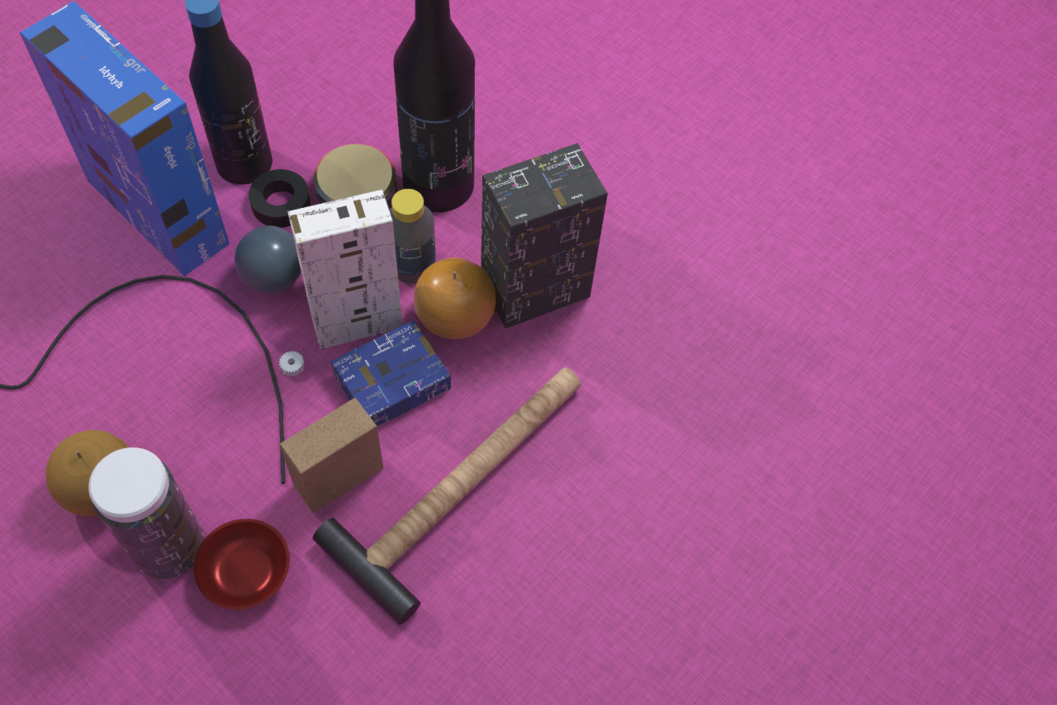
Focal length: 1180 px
What is the distance between the gear seen at 293,367 and the box seen at 542,233, measured point to point?
Options: 7.8 inches | 11.0 inches
11.0 inches
Say the depth of the point at 412,615.
Options: 19.6 inches | 40.8 inches
40.8 inches
Between the jar seen at 146,512 and the gear seen at 293,367, which is nearer the lens?
Options: the gear | the jar
the jar
Please compute the straight-line distance between the bottle seen at 412,234 and the jar seen at 146,512.
Options: 29.4 inches | 14.5 inches
14.5 inches
The box seen at 542,233 is how far from the camera?
Options: 24.1 inches | 72.1 inches | 124.6 inches | 41.7 inches
41.7 inches
